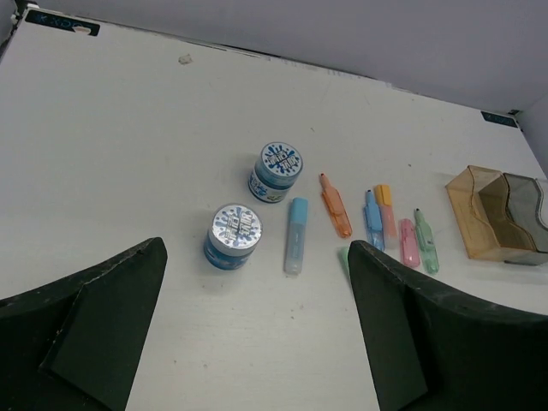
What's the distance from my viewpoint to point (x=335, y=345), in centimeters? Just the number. 44.2
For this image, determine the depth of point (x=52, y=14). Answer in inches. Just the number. 22.8
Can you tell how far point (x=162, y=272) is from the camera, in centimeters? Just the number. 14.5
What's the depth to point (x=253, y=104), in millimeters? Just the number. 611
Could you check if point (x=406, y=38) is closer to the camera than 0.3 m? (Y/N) N
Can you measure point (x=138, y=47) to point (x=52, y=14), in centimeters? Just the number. 15.2
